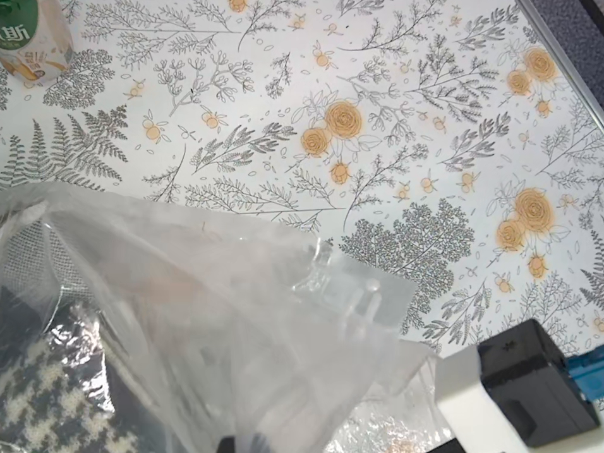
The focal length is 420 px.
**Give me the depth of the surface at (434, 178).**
18.3 inches

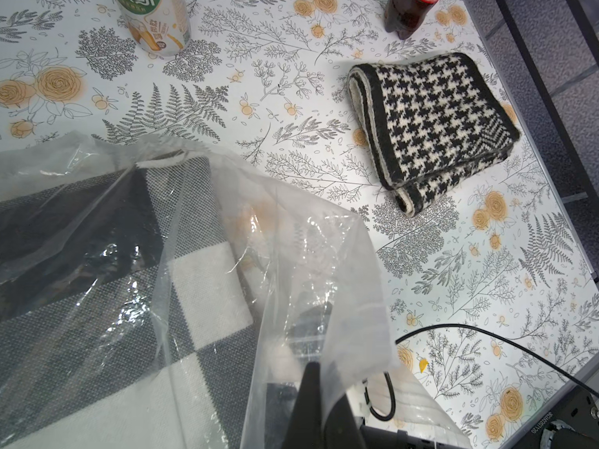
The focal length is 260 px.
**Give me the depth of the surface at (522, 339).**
14.4 inches

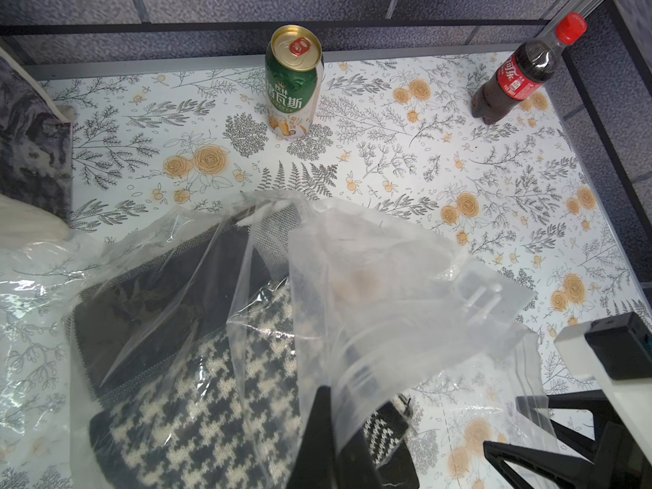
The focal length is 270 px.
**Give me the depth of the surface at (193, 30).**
14.8 inches

